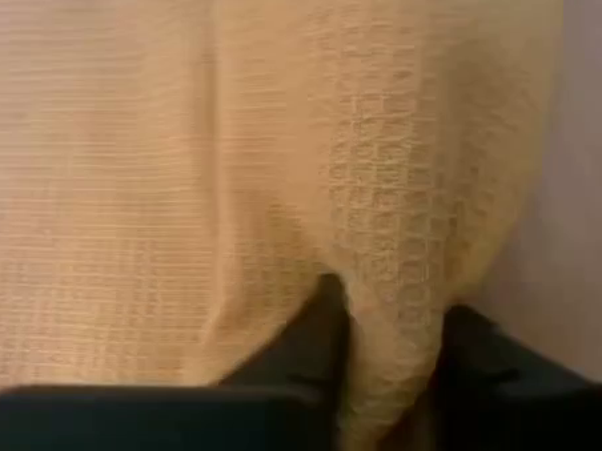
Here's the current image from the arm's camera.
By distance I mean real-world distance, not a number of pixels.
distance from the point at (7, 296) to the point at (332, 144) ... 9 centimetres
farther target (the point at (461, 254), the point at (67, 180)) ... the point at (67, 180)
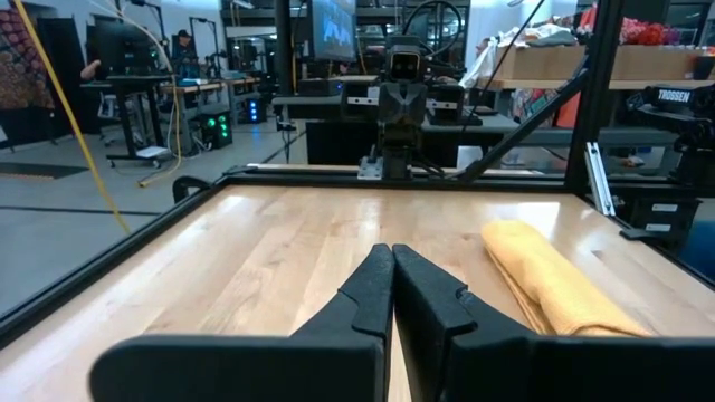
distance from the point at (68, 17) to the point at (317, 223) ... 559 centimetres
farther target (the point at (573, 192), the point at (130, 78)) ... the point at (130, 78)
